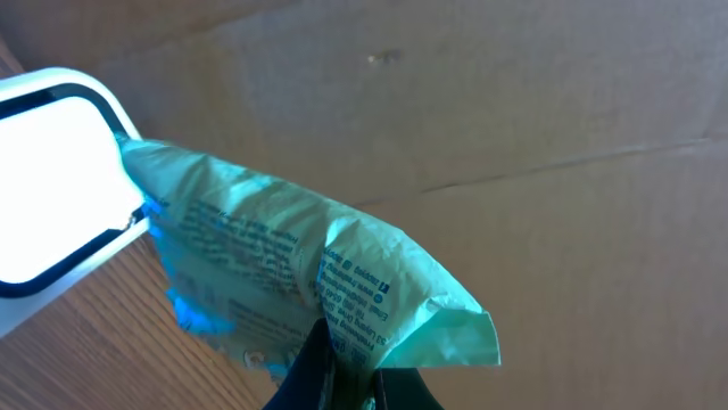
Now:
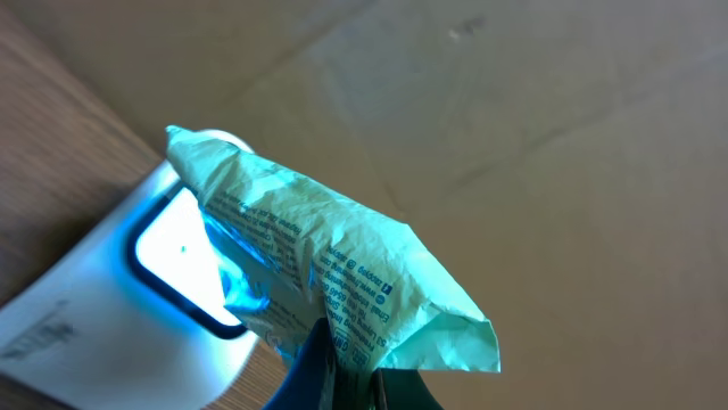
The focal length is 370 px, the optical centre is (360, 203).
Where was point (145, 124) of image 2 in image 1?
[24, 53]
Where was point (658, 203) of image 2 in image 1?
[525, 277]
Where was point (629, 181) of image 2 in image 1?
[503, 249]
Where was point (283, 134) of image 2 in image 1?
[178, 109]
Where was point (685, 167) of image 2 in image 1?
[552, 250]
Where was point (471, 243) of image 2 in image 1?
hidden
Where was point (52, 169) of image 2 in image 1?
out of view
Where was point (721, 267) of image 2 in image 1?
[570, 350]
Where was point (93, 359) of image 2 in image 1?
out of view
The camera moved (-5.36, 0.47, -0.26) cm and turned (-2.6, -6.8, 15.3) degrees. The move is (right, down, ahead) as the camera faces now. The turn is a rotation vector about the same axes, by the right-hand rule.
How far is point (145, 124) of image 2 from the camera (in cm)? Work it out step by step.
In image 1: (24, 53)
Lens distortion: small
Corrected for the turn = (24, 53) rotated by (2.6, 6.8, -15.3) degrees = (66, 130)
Shift in x = 66 - 145 = -79 px
Pixels from centre = 66 - 360 = -294 px
Depth = (focal length × move right - pixels from centre × move ahead) / shift = (370 × (-5.36) - (-294) × (-0.26)) / (-79) = (-1983.2 - 76.44) / (-79) = -2059.64 / (-79) = 26.1 cm
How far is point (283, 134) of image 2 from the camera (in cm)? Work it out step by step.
In image 1: (178, 109)
Lens distortion: small
Corrected for the turn = (178, 109) rotated by (2.6, 6.8, -15.3) degrees = (209, 140)
Shift in x = 209 - 283 = -74 px
Pixels from centre = 209 - 360 = -151 px
Depth = (focal length × move right - pixels from centre × move ahead) / shift = (370 × (-5.36) - (-151) × (-0.26)) / (-74) = (-1983.2 - 39.26) / (-74) = -2022.46 / (-74) = 27.3 cm
